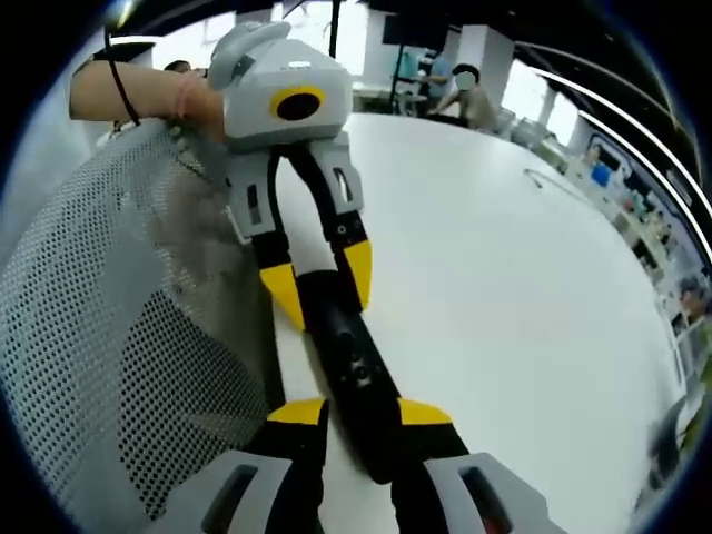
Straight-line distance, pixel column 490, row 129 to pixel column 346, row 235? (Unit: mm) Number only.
2401
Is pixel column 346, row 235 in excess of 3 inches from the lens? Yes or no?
yes
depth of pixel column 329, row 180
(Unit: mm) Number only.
150
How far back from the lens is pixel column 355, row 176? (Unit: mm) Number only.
157
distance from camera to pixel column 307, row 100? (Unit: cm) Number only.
9
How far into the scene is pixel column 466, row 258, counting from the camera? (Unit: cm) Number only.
23
